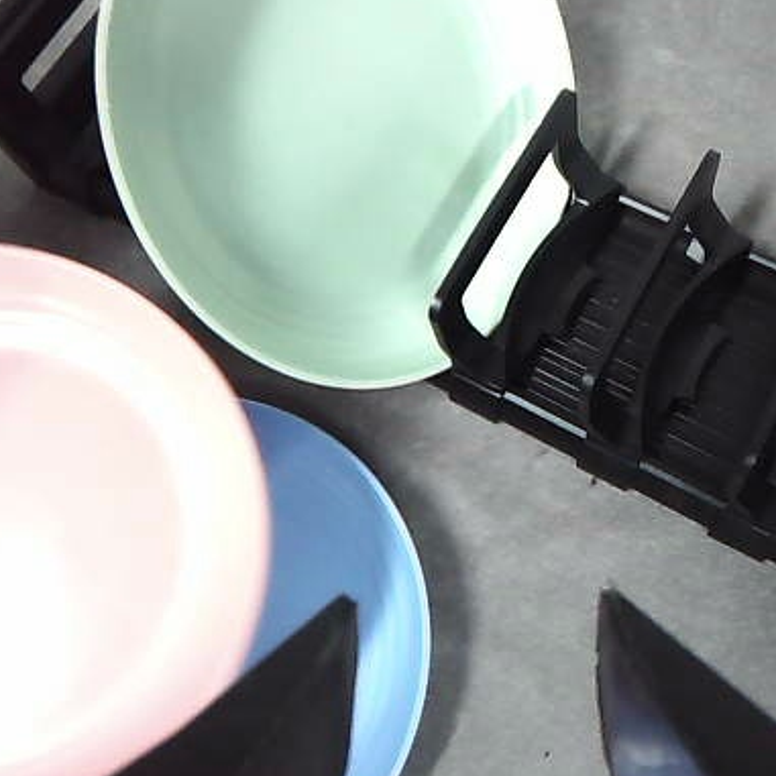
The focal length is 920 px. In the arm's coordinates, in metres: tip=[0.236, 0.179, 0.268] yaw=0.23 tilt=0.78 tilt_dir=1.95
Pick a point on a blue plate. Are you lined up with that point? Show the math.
Blue plate: pixel (341, 530)
Going straight down, the gripper lands at: (559, 730)
Error right in the picture ≈ -0.085 m
Error up in the picture ≈ 0.075 m
Picture right, in the arm's axes = (cos(yaw), sin(yaw)) = (cos(0.23), sin(0.23)) = (0.974, 0.228)
Picture up, in the arm's axes = (-sin(yaw), cos(yaw)) = (-0.228, 0.974)
Move = error right × picture right + error up × picture up = -0.085 × (0.974, 0.228) + 0.075 × (-0.228, 0.974) = (-0.100, 0.054) m
Target = tip + move = (0.236, 0.179) + (-0.100, 0.054) = (0.136, 0.233) m
Distance to move = √((-0.100)² + 0.054²) = 0.114 m
Lined up (within 0.02 m)? 0.114 ≥ 0.02, so no
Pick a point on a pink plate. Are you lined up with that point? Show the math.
Pink plate: pixel (37, 550)
Going straight down, the gripper lands at: (559, 730)
Error right in the picture ≈ -0.160 m
Error up in the picture ≈ 0.049 m
Picture right, in the arm's axes = (cos(yaw), sin(yaw)) = (cos(0.23), sin(0.23)) = (0.974, 0.228)
Picture up, in the arm's axes = (-sin(yaw), cos(yaw)) = (-0.228, 0.974)
Move = error right × picture right + error up × picture up = -0.160 × (0.974, 0.228) + 0.049 × (-0.228, 0.974) = (-0.167, 0.011) m
Target = tip + move = (0.236, 0.179) + (-0.167, 0.011) = (0.069, 0.190) m
Distance to move = √((-0.167)² + 0.011²) = 0.167 m
Lined up (within 0.02 m)? 0.167 ≥ 0.02, so no
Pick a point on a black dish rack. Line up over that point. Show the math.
Black dish rack: pixel (730, 385)
Going straight down, the gripper lands at: (559, 730)
Error right in the picture ≈ 0.074 m
Error up in the picture ≈ 0.134 m
Picture right, in the arm's axes = (cos(yaw), sin(yaw)) = (cos(0.23), sin(0.23)) = (0.974, 0.228)
Picture up, in the arm's axes = (-sin(yaw), cos(yaw)) = (-0.228, 0.974)
Move = error right × picture right + error up × picture up = 0.074 × (0.974, 0.228) + 0.134 × (-0.228, 0.974) = (0.042, 0.147) m
Target = tip + move = (0.236, 0.179) + (0.042, 0.147) = (0.278, 0.326) m
Distance to move = √(0.042² + 0.147²) = 0.153 m
Lined up already (within 0.02 m)? 0.153 ≥ 0.02, so no
